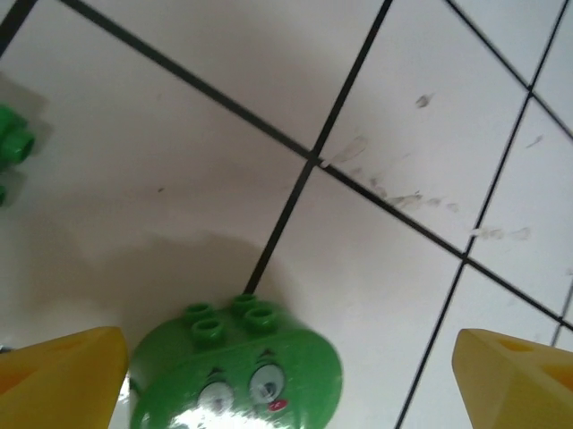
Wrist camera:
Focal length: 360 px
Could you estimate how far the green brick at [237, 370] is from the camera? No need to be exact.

9 cm.

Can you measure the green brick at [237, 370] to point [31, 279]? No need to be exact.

7 cm.

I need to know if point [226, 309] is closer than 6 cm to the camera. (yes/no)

No.

